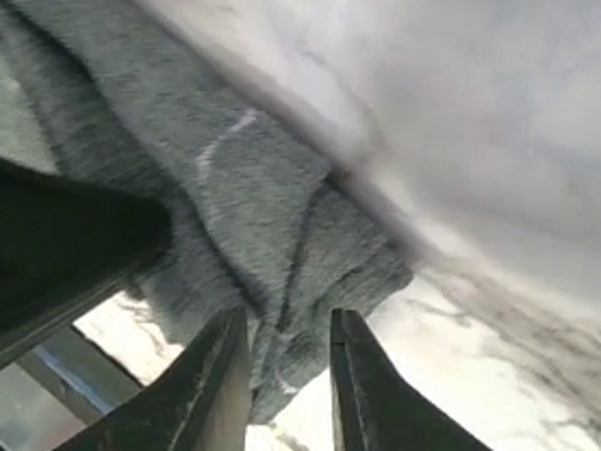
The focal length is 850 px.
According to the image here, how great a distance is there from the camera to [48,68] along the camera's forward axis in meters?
0.185

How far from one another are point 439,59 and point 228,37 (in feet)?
0.163

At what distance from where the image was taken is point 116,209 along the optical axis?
0.591 ft

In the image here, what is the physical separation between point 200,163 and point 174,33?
0.029 metres

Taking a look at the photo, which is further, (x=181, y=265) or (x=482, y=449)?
(x=181, y=265)

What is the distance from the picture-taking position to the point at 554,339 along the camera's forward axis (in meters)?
0.157

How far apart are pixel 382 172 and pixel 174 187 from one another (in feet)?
0.160

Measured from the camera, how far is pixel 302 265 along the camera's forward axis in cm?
16.6

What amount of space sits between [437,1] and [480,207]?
39 millimetres

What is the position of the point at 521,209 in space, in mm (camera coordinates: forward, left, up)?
(140, -36, 3)

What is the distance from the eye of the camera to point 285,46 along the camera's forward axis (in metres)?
0.154

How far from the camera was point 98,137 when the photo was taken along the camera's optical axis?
0.185 m

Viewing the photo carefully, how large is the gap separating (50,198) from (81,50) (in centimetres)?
3.2

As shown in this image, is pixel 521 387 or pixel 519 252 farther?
pixel 521 387

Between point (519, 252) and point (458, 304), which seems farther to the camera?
point (458, 304)

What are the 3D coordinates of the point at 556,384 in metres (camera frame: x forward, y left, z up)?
(0.165, -0.050, -0.031)

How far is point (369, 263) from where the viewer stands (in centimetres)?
17.2

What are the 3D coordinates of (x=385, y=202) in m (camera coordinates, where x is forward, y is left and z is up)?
(0.164, -0.016, 0.004)

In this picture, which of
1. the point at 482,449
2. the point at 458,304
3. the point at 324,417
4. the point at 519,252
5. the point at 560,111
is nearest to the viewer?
the point at 482,449

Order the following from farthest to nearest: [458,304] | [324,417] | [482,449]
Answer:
1. [324,417]
2. [458,304]
3. [482,449]

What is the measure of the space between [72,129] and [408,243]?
0.250 feet

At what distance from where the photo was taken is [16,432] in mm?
756

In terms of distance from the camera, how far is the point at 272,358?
0.186 m
